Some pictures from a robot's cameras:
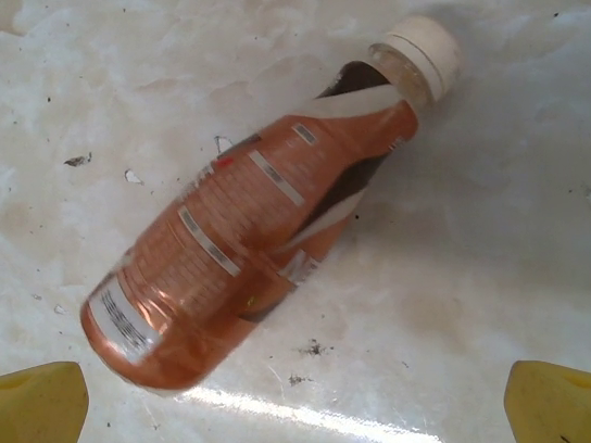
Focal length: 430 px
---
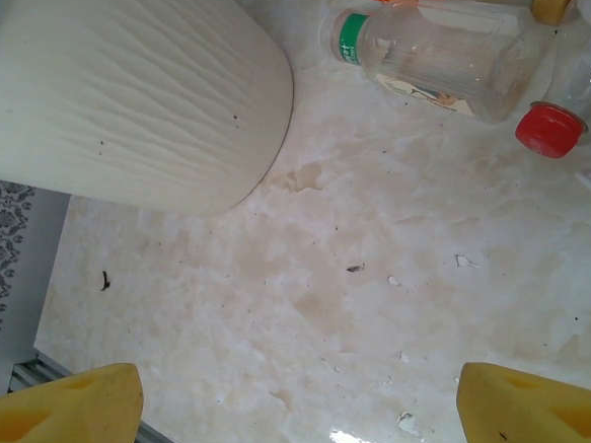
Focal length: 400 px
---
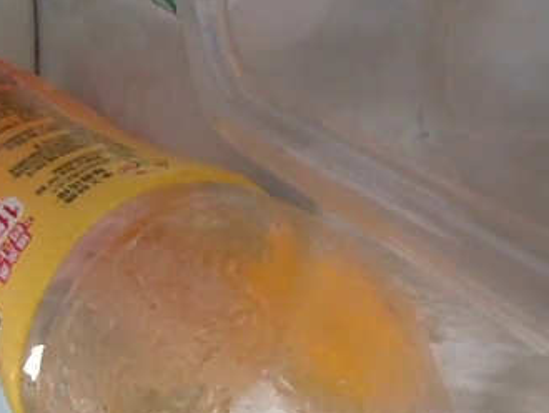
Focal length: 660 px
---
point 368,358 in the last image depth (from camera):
9.4 cm
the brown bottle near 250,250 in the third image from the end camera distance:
12.7 cm
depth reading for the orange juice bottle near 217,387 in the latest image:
9.2 cm
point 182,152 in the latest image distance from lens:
17.8 cm
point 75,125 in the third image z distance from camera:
13.9 cm
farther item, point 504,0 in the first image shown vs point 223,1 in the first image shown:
point 223,1 in the first image shown
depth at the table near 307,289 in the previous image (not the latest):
33.7 cm
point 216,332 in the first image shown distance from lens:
13.4 cm
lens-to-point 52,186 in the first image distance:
22.3 cm
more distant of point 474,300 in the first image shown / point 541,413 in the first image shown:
point 474,300 in the first image shown
